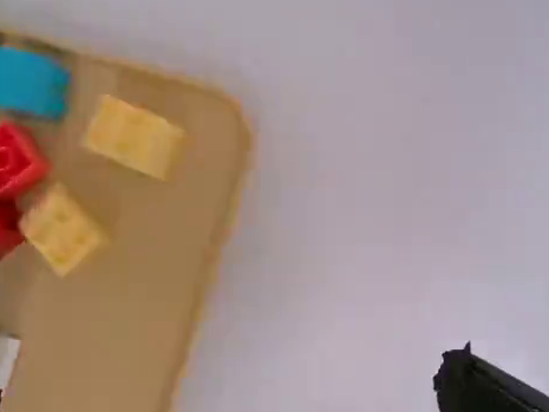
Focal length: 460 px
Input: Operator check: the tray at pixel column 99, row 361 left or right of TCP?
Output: left
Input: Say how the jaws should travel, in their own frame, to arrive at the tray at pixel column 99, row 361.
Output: 6.7 cm to the left / 12.3 cm down / 13.2 cm forward
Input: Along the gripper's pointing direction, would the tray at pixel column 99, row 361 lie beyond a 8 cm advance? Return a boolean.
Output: true
